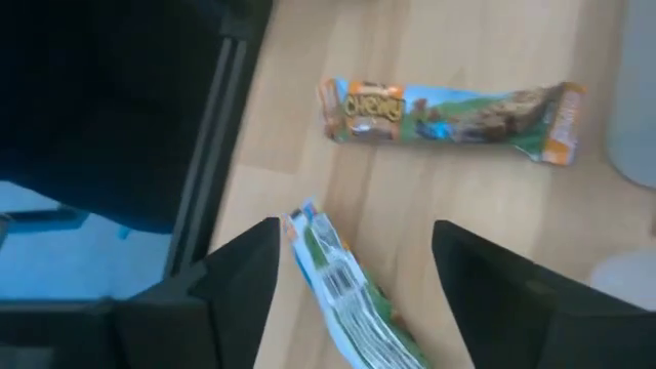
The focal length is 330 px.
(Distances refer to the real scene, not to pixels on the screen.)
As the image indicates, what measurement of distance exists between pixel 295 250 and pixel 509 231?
116 mm

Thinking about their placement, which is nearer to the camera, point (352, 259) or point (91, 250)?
point (352, 259)

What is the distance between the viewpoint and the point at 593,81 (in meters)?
0.174

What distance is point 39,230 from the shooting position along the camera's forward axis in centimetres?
52.8

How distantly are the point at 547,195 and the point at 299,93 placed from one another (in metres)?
0.154

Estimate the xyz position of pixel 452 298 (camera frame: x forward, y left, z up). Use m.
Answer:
(0.094, -0.035, -0.033)

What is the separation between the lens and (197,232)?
0.215 m

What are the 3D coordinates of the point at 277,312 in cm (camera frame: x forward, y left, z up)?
(20.0, 3.1, -7.7)

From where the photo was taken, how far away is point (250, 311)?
0.252 feet

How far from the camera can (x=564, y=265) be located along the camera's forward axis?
166 mm

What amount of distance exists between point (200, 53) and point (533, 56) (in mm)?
216

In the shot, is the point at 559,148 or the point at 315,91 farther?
the point at 315,91

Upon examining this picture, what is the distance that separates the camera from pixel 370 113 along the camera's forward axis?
0.181 metres

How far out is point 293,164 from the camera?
8.29 inches

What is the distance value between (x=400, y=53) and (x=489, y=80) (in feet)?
0.177

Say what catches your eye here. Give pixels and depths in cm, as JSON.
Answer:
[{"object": "silvery-green bar", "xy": [343, 292], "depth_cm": 17.4}, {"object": "orange-brown bar", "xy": [450, 113], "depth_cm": 16.7}]

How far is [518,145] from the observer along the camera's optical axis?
0.552ft

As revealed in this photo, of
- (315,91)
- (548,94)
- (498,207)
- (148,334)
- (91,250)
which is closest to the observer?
(148,334)
